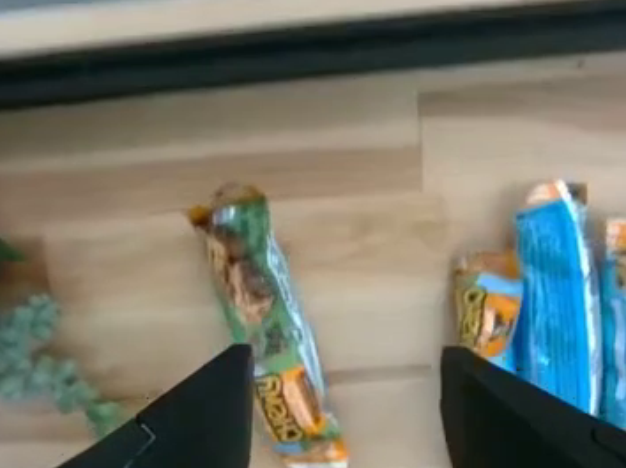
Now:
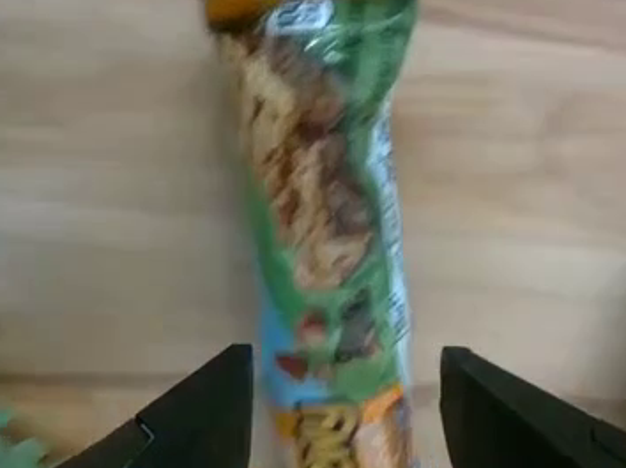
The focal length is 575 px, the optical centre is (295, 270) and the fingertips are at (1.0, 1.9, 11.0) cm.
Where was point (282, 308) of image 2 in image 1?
[237, 337]
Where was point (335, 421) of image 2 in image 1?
[271, 384]
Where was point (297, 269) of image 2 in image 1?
[242, 318]
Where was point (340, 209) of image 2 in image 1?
[255, 289]
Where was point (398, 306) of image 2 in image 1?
[298, 328]
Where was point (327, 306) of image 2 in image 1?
[258, 332]
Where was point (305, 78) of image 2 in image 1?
[228, 239]
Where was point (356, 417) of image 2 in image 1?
[280, 381]
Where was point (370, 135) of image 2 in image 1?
[265, 255]
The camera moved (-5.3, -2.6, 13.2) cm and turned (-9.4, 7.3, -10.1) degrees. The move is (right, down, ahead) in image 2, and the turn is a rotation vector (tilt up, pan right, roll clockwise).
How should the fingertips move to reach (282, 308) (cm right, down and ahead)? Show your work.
Match in image 1: (237, 337)
Lens distortion: small
Corrected for the turn = (237, 337) rotated by (9.4, -7.3, 10.1) degrees = (159, 225)
Parallax in x = 159 − 282 = -123 px
Pixels from centre = 159 − 295 = -136 px
Depth = (focal length × move right − pixels from centre × move ahead) ÷ parallax = (575 × (-5.3) − (-136) × 13.2) ÷ (-123) = (-3047.5 − (-1795.2)) ÷ (-123) = -1252.3 ÷ (-123) = 10.2 cm
Right of the camera = (x − centre x) × depth ÷ focal length = (282 − 295) × 10.2 ÷ 575 = -0.2 cm
Down from the camera = (y − centre y) × depth ÷ focal length = (308 − 270) × 10.2 ÷ 575 = 0.7 cm
From the fingertips = (right, down, depth) − fingertips = (-0.2, 0.7, 10.2) − (1.0, 1.9, 11.0) = (-1.2, -1.2, -0.8) cm
Between the fingers? maybe
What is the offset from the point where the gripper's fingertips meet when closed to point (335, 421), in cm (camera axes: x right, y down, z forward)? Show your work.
Match in image 1: (271, 384)
Lens distortion: small
Corrected for the turn = (271, 384) rotated by (9.4, -7.3, 10.1) degrees = (187, 277)
Parallax in x = 187 − 335 = -148 px
Pixels from centre = 187 − 295 = -108 px
Depth = (focal length × move right − pixels from centre × move ahead) ÷ parallax = (575 × (-5.3) − (-108) × 13.2) ÷ (-148) = (-3047.5 − (-1425.6)) ÷ (-148) = -1621.9 ÷ (-148) = 11.0 cm
Right of the camera = (x − centre x) × depth ÷ focal length = (335 − 295) × 11.0 ÷ 575 = 0.8 cm
Down from the camera = (y − centre y) × depth ÷ focal length = (421 − 270) × 11.0 ÷ 575 = 2.9 cm
From the fingertips = (right, down, depth) − fingertips = (0.8, 2.9, 11.0) − (1.0, 1.9, 11.0) = (-0.2, 1.0, 0.0) cm
Between the fingers? yes
